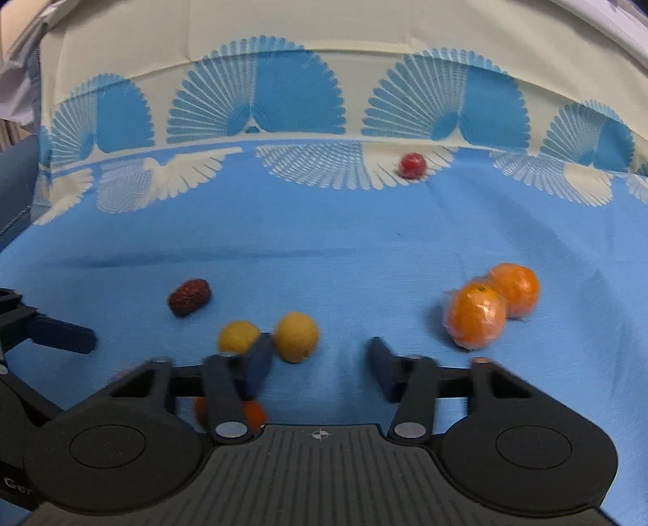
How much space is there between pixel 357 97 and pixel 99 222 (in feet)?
1.282

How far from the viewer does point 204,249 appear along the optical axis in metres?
0.248

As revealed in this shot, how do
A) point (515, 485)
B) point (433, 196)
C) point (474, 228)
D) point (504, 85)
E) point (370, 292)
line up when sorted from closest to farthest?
1. point (515, 485)
2. point (370, 292)
3. point (474, 228)
4. point (433, 196)
5. point (504, 85)

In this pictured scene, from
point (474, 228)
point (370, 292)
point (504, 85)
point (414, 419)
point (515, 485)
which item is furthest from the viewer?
point (504, 85)

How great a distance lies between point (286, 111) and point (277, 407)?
383 mm

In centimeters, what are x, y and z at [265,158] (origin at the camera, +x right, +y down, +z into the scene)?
(-7.4, -14.7, 37.2)

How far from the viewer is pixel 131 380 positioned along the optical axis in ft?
0.240

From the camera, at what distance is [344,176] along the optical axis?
12.88 inches

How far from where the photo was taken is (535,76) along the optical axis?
306 mm

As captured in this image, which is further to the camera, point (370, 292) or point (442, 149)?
point (442, 149)

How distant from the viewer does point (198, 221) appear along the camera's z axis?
0.284 meters

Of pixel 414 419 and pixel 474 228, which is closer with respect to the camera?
pixel 414 419

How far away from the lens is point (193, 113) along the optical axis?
0.385 metres

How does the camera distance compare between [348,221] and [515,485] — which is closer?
[515,485]

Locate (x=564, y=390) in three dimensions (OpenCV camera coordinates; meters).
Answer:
(0.137, 0.067, 0.121)

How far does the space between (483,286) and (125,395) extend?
174mm

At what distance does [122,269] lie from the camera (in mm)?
240

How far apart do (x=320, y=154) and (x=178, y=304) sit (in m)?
0.267

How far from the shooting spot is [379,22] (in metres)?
0.307

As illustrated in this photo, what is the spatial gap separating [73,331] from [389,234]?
0.251 metres

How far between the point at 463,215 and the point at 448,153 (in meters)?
0.153

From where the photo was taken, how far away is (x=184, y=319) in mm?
191

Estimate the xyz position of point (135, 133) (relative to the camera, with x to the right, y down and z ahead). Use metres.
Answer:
(-0.310, -0.229, 0.394)
